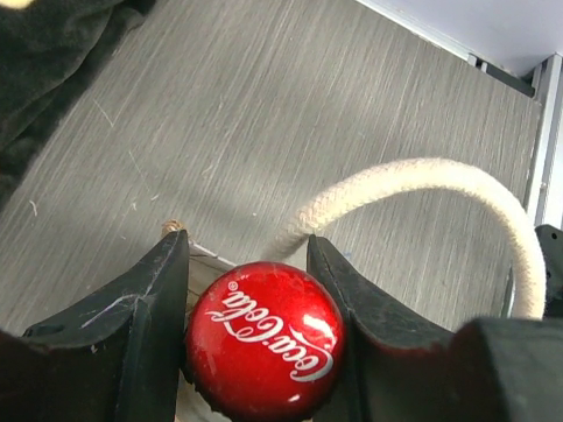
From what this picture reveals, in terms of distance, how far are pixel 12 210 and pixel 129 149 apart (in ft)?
0.32

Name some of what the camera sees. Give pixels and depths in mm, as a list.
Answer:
- red cap [265, 340]: 85 mm

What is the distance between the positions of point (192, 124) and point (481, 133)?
11.51 inches

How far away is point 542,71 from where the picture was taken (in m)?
0.54

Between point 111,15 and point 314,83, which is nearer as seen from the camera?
point 111,15

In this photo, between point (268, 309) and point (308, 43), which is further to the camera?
point (308, 43)

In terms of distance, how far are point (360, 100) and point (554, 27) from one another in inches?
9.76

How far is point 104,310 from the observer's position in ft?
0.27

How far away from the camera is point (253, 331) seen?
86mm

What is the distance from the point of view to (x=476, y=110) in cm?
47.8

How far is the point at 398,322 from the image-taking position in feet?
0.27

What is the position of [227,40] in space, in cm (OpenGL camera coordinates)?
(-4.9, 15.6, -40.9)

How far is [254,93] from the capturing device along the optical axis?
0.40m

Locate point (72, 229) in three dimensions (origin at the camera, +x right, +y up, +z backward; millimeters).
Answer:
(-155, -13, -330)

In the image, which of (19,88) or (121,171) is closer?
(19,88)

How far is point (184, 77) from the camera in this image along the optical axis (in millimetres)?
387

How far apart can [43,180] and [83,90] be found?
0.261 feet

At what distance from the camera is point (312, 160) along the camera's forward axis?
405mm
